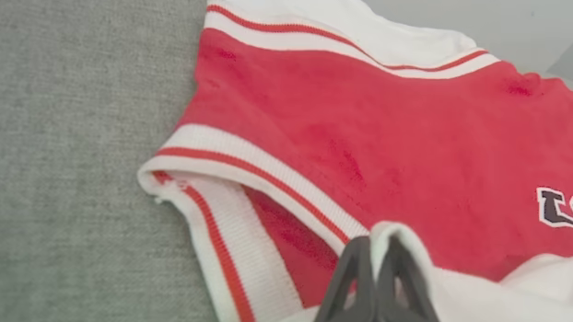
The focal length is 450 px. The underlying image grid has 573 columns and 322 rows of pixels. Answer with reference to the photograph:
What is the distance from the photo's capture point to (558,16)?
515 mm

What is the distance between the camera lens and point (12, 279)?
12.0 centimetres

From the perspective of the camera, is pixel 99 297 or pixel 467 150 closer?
pixel 99 297

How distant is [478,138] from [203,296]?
0.149 meters

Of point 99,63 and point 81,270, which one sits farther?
point 99,63

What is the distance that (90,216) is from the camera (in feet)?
0.443

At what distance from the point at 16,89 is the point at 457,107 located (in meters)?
0.178

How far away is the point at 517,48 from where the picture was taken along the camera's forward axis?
1.821 ft

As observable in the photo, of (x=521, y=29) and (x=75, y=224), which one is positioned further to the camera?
(x=521, y=29)

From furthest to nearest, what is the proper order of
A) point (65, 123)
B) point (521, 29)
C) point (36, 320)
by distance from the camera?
point (521, 29), point (65, 123), point (36, 320)

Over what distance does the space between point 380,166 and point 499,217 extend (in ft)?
0.193

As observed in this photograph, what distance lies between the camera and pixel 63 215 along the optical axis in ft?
0.437

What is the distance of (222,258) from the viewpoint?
13.1 centimetres

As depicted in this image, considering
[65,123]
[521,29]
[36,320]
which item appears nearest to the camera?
[36,320]

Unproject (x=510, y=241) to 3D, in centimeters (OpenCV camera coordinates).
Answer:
(9.3, 3.3, 17.4)

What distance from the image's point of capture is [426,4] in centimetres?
50.0

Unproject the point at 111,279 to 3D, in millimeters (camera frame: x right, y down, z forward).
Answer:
(-44, 30, 125)

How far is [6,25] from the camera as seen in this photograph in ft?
0.581

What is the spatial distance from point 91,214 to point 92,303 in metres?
0.026

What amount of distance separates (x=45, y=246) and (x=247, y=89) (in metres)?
0.089

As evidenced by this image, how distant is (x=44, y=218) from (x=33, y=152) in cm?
2.3

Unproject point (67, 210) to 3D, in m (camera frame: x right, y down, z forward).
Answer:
(-0.057, 0.013, 0.135)

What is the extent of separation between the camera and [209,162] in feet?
0.467
